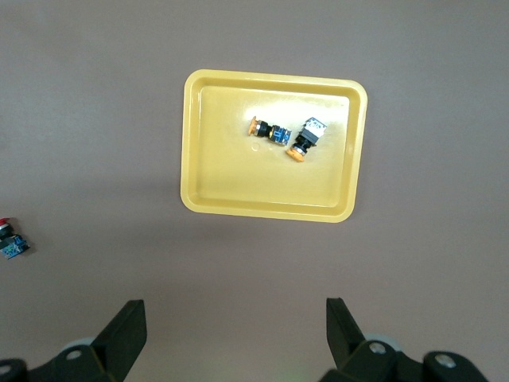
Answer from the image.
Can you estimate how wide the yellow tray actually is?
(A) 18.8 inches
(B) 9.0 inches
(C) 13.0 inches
(C)
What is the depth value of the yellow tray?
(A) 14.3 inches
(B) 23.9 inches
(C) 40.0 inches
(B)
